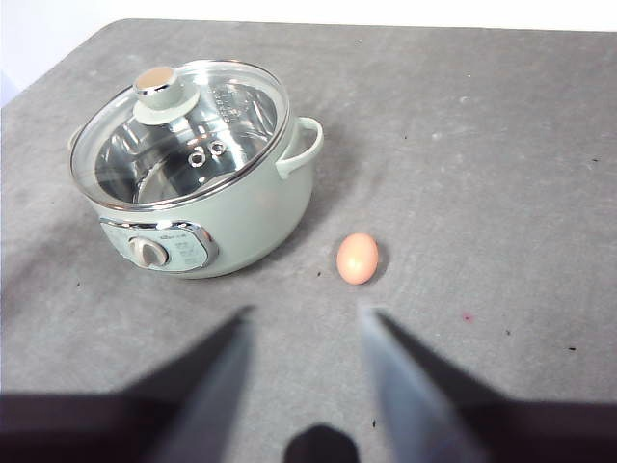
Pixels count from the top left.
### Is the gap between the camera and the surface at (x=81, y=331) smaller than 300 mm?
Nope.

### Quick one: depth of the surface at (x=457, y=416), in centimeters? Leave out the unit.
7.2

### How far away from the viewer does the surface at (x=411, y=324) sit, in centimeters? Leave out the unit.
42.0

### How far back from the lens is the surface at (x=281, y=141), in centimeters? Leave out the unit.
42.8

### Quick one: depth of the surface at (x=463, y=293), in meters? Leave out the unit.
0.429

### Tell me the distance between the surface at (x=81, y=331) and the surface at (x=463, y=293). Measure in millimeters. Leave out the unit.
413

